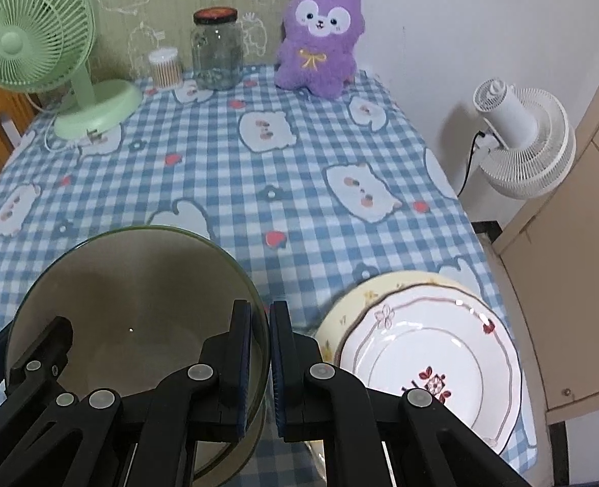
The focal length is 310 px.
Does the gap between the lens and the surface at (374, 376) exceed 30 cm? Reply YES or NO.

NO

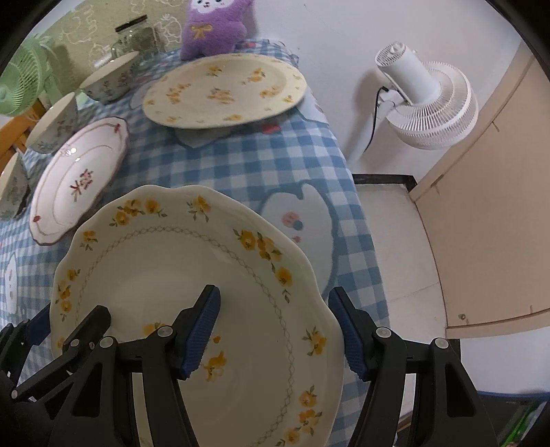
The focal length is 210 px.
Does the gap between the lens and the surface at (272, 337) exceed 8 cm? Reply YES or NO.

YES

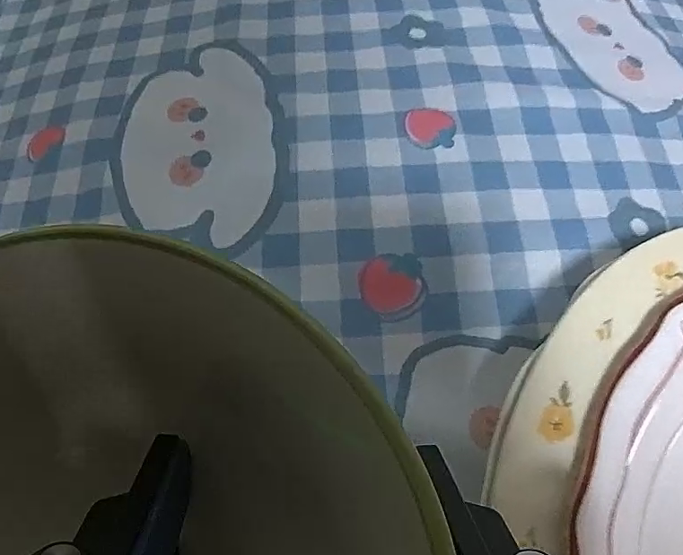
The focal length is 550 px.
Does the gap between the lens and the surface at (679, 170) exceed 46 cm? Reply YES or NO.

NO

